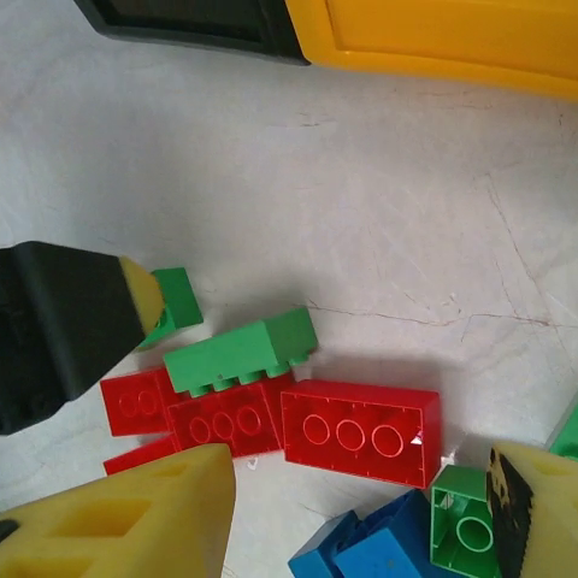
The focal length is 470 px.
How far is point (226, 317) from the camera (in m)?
0.240
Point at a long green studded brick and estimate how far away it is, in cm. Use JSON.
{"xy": [246, 354], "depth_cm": 19.6}
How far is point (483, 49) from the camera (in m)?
0.132
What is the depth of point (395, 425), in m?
0.178
